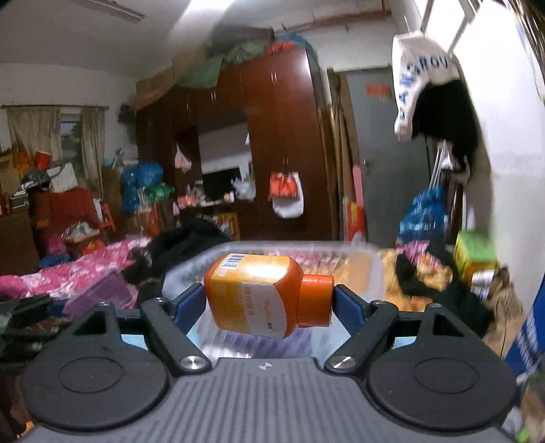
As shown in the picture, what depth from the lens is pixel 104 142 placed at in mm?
3093

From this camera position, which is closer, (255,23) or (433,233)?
(433,233)

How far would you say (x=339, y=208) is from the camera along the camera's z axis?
256.9 centimetres

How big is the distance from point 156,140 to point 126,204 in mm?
973

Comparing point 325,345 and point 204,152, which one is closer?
point 325,345

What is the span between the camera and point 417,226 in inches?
52.14

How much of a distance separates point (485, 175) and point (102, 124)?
4382 millimetres

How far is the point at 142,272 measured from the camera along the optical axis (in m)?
1.237

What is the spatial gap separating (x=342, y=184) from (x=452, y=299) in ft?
6.496

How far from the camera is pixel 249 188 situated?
9.307 feet

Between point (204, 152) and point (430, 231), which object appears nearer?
point (430, 231)

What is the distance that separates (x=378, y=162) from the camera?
2386mm

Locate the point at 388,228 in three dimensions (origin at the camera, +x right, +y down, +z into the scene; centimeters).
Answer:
(124.4, -0.2, 247.3)

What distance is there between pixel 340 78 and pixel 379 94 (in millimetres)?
536

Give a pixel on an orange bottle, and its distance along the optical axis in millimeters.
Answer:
[264, 294], 131 millimeters

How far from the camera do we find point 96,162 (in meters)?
2.995

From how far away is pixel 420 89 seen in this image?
0.878 meters

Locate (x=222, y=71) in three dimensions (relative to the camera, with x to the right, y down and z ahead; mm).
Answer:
(-540, -1809, 2497)
